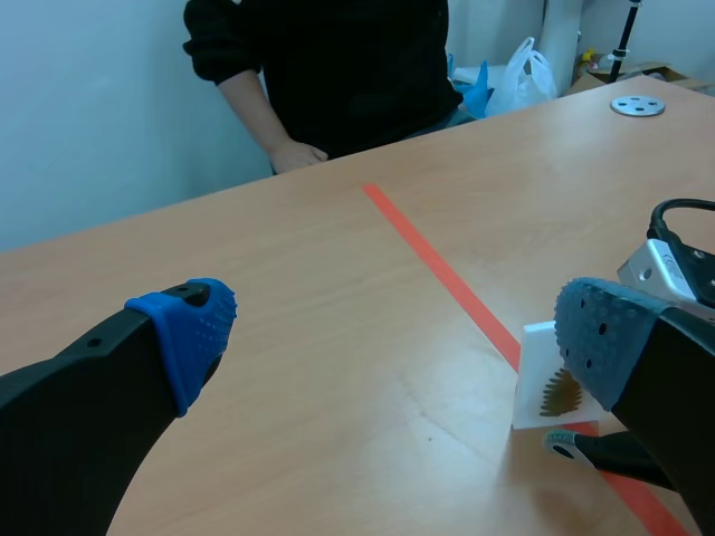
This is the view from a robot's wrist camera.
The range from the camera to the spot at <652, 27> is 205 cm.
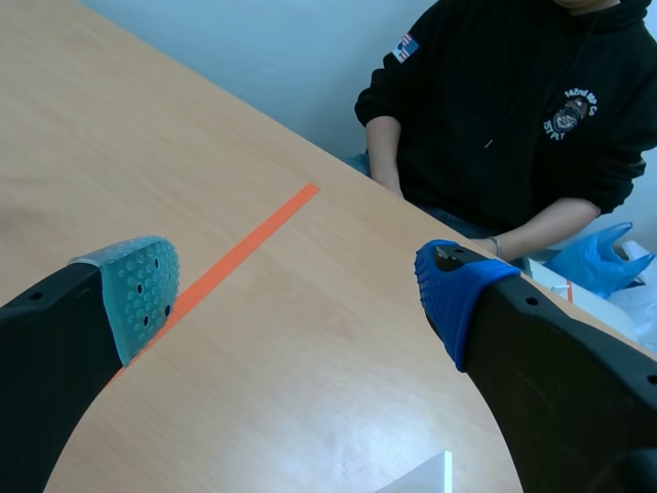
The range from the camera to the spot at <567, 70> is 66 cm.
